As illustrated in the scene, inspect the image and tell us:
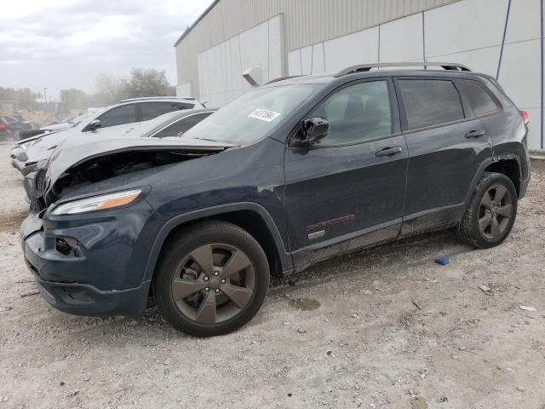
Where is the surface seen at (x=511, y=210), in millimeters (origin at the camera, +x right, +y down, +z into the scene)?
(2372, 55, 4328)

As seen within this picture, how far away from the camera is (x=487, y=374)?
2.46 meters

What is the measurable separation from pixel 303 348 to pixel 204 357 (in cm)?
62

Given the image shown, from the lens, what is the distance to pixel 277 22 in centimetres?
1870

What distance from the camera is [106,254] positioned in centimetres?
251

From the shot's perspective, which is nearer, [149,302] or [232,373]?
[232,373]

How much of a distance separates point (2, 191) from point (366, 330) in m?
8.54

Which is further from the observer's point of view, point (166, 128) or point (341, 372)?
point (166, 128)

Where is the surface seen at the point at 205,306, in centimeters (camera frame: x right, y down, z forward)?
(-43, 66, 282)

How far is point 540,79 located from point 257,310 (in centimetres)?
841

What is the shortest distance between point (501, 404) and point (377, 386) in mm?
615

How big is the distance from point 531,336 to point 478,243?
152 centimetres

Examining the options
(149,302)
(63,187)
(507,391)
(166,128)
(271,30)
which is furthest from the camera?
(271,30)

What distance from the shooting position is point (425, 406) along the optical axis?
2.22 meters

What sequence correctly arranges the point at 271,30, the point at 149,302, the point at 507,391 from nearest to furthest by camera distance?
the point at 507,391
the point at 149,302
the point at 271,30

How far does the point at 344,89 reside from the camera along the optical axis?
11.1ft

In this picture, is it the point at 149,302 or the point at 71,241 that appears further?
the point at 149,302

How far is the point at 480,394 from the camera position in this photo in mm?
2303

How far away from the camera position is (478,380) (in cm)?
241

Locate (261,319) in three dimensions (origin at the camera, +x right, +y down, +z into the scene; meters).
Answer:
(-0.08, 0.84, 3.15)

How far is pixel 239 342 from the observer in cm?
287

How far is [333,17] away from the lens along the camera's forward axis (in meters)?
14.5

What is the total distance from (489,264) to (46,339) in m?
3.68
